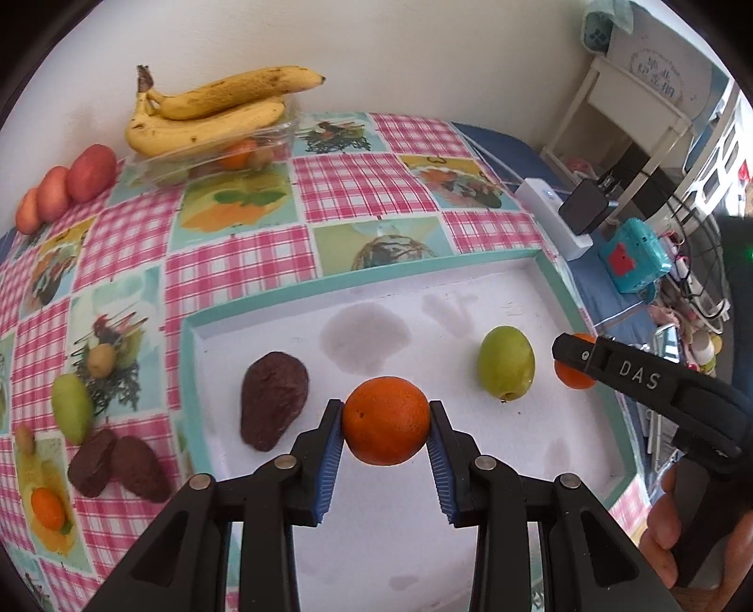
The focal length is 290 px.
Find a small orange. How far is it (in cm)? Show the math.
Pixel: (385, 415)
Edges: (341, 421), (429, 421)
Span in pixels = 429 - 341 = 88 px
Actual span ~ 3.2 cm
Depth = focal length * actual span / span in pixels = 290 * 3.2 / 88 = 10.5 cm
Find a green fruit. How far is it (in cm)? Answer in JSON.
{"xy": [506, 364], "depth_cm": 16.6}
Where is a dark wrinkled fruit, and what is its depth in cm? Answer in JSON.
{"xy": [276, 383], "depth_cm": 14.1}
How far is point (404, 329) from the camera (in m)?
0.202
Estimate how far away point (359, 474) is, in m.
0.155
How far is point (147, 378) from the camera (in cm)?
15.0
